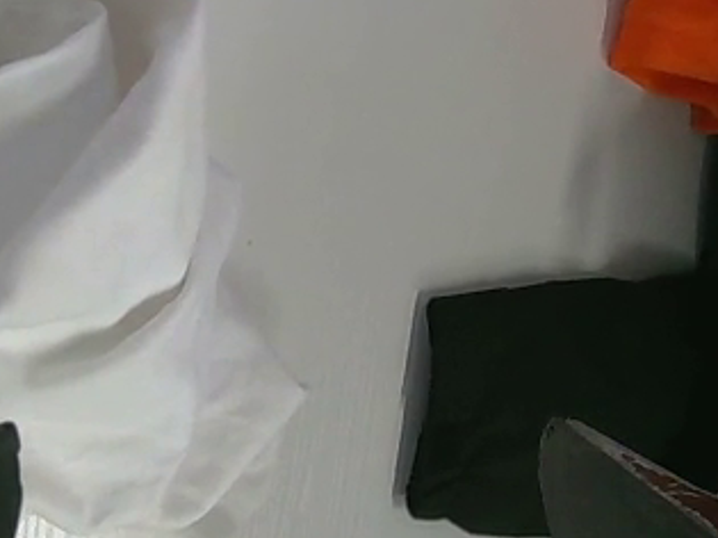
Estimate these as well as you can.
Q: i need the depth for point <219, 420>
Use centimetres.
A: Approximately 33.5 cm.
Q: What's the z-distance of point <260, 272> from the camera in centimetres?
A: I'd say 36.8 cm.
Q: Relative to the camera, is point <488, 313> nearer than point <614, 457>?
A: No
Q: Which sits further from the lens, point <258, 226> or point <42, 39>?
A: It would be point <258, 226>.
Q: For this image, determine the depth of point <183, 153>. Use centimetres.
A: That's 23.6 cm.
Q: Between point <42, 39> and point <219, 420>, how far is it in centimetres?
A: About 16.0 cm apart.
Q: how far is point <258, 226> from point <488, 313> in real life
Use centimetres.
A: Close to 14.1 cm.
